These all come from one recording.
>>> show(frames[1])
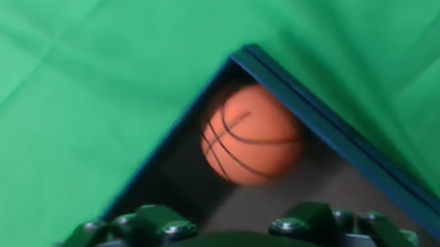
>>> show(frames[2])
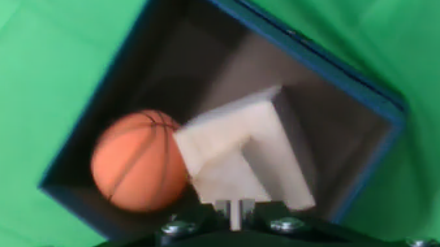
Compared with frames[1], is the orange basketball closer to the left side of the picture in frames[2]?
yes
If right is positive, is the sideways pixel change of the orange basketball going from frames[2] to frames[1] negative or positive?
positive
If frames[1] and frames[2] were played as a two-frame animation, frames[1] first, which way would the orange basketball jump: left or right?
left
